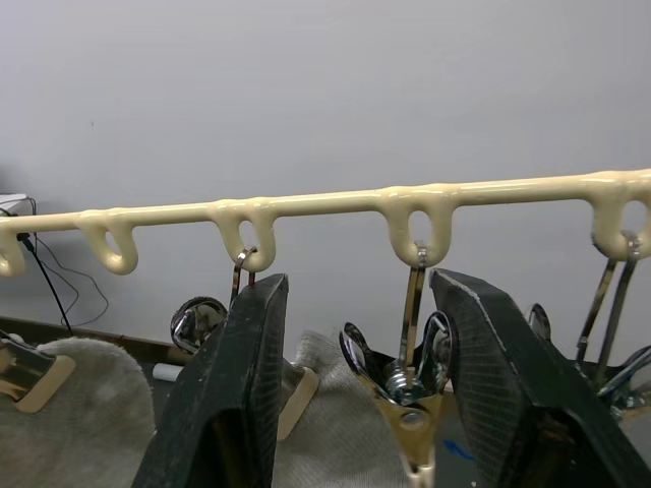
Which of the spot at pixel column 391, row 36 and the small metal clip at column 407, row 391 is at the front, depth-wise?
The small metal clip at column 407, row 391 is nearer the lens.
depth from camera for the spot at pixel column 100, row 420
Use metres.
Close to 0.15 metres.
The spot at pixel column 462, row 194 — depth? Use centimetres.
Looks like 10 centimetres.
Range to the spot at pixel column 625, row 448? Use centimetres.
I'd say 6 centimetres.
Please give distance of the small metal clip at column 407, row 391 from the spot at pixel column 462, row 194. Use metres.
0.05 metres or so.
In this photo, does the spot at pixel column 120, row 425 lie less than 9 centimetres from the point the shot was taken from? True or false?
False.
